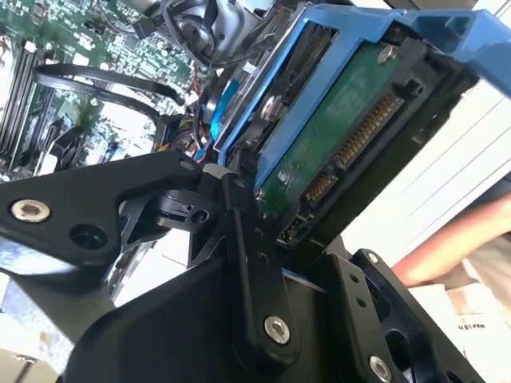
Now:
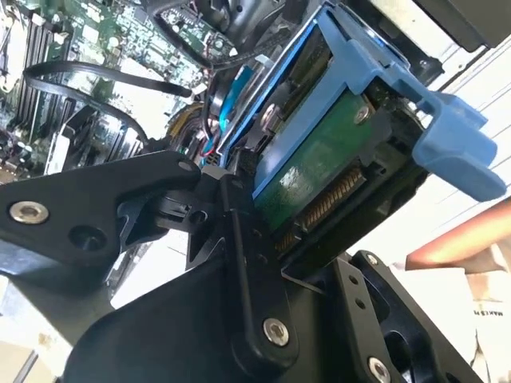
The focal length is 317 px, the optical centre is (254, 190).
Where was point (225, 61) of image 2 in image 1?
[221, 62]
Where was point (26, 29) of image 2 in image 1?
[16, 58]
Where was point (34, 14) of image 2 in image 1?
[27, 42]
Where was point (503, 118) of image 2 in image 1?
[456, 128]
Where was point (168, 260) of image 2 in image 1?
[162, 272]
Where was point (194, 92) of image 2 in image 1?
[186, 102]
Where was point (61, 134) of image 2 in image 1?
[49, 152]
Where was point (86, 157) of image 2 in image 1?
hidden
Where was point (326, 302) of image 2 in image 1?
on the gripper
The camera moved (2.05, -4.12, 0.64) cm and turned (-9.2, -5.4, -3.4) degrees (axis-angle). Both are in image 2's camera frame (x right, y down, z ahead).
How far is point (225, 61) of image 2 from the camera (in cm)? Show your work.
Same point in image 1: (221, 62)
Lens distortion: small
Corrected for the turn = (221, 62) rotated by (9.2, 5.4, 3.4) degrees = (259, -2)
Shift in y = -2 − 61 = -63 px
Pixels from centre = -2 − 190 = -192 px
Depth = (focal length × move down − pixels from centre × move ahead) / shift = (317 × (-4.12) − (-192) × 0.64) / (-63) = (-1306.04 − (-122.88)) / (-63) = -1183.16 / (-63) = 18.8 cm
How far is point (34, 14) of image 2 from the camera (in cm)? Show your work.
Same point in image 1: (27, 42)
Lens distortion: small
Corrected for the turn = (27, 42) rotated by (9.2, 5.4, 3.4) degrees = (62, -27)
Shift in y = -27 − 14 = -41 px
Pixels from centre = -27 − 190 = -217 px
Depth = (focal length × move down − pixels from centre × move ahead) / shift = (317 × (-4.12) − (-217) × 0.64) / (-41) = (-1306.04 − (-138.88)) / (-41) = -1167.16 / (-41) = 28.5 cm
